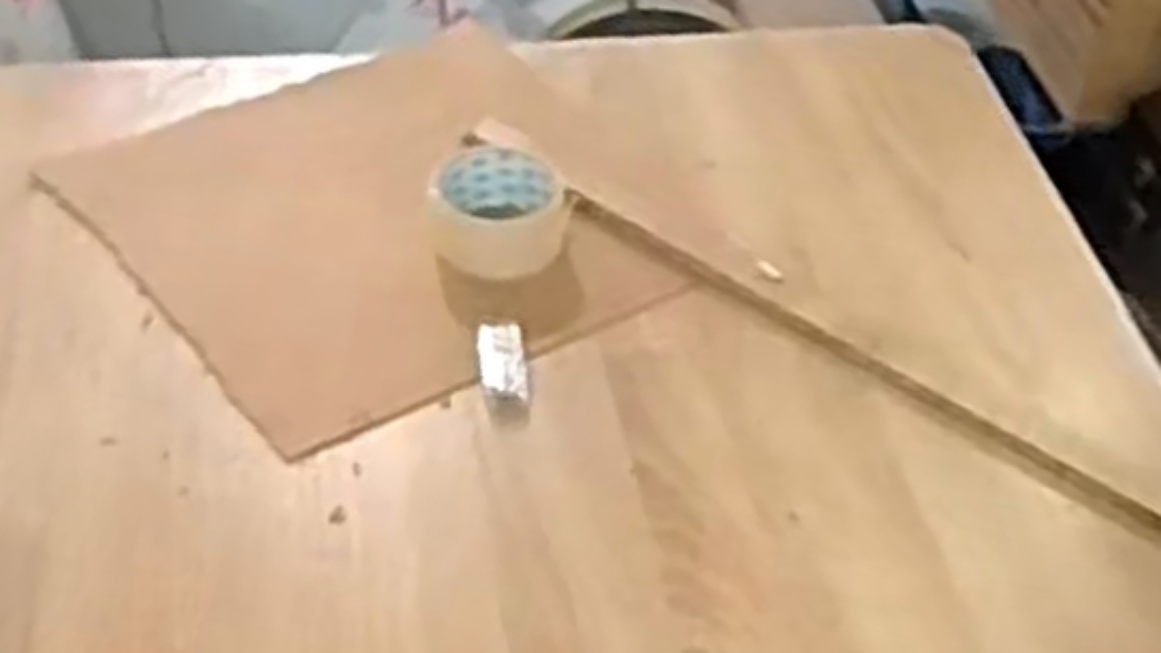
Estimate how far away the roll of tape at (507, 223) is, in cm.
99.4
